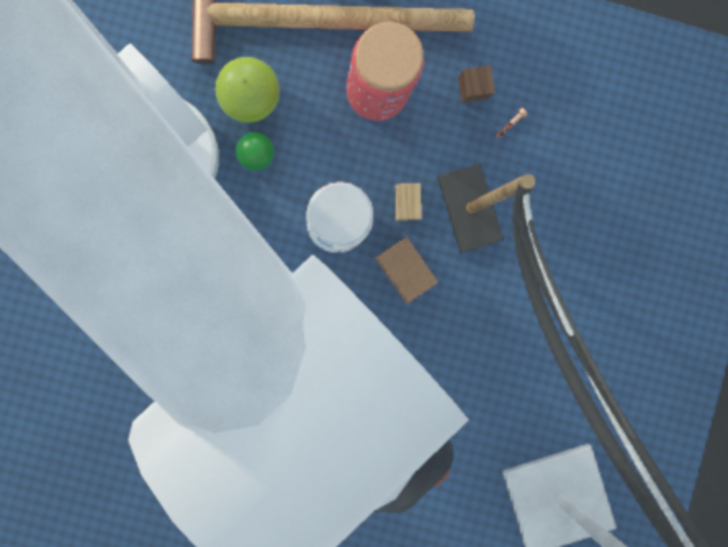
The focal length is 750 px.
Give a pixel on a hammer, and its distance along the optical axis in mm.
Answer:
(301, 15), 855 mm

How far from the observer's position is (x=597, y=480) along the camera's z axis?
2.897ft

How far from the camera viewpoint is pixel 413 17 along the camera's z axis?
34.03 inches

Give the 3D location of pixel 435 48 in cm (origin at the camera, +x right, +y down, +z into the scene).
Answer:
(8.5, -26.6, 89.2)

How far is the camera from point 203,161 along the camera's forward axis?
2.739 feet

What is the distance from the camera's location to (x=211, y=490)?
11.69 inches

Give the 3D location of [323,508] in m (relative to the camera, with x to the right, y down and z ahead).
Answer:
(-0.017, 0.095, 0.307)

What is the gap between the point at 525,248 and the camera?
2.316 ft

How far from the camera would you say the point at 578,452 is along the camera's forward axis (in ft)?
2.893

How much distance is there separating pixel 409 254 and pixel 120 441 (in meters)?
0.395

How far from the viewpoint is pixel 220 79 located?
2.688 ft

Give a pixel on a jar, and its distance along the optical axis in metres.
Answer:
(339, 216), 0.771 metres

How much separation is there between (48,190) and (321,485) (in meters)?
0.154

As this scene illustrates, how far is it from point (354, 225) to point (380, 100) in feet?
0.442

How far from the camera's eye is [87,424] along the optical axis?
2.805 ft
